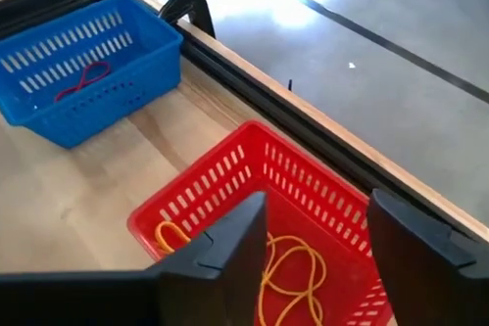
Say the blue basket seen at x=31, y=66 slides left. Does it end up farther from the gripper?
yep
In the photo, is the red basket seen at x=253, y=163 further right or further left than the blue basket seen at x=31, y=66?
right
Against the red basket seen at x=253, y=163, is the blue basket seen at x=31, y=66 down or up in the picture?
up
